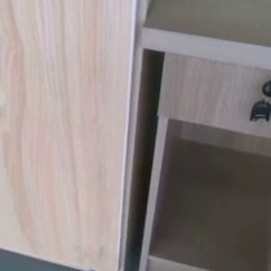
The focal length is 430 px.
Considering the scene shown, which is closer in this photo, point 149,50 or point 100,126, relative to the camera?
point 149,50

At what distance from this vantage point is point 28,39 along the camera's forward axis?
54.3cm

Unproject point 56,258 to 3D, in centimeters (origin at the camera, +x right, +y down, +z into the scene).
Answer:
(-17.5, 27.4, 91.4)

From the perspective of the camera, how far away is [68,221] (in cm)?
80.8

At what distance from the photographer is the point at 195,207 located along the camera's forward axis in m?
1.00

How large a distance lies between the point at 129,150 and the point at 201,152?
497mm

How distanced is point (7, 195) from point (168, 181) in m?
0.42

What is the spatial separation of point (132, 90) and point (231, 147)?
61.6cm

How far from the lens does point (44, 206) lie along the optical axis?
78.5 cm

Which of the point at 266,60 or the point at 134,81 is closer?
the point at 266,60

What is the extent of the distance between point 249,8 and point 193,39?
101 millimetres

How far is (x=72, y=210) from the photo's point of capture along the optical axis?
77.7 centimetres

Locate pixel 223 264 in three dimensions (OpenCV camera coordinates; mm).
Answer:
(188, 282, 916)

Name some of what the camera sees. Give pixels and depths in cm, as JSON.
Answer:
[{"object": "cabinet", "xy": [14, 82], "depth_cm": 59.5}]

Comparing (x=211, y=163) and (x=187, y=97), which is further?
(x=211, y=163)

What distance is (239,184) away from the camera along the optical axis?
1056 mm

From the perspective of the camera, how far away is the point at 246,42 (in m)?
0.50

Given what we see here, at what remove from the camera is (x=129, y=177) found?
693 millimetres
